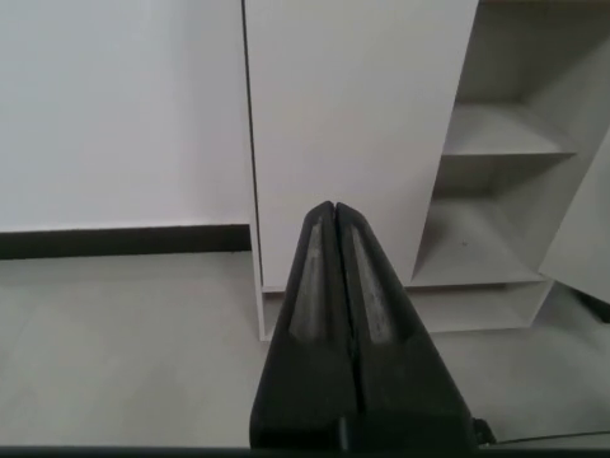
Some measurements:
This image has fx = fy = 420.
- measured depth of the point at (x=56, y=409): 17.4 inches.
- sensor-to-point at (x=548, y=312) distance: 22.7 inches.
- measured depth of the point at (x=520, y=435): 17.3 inches.
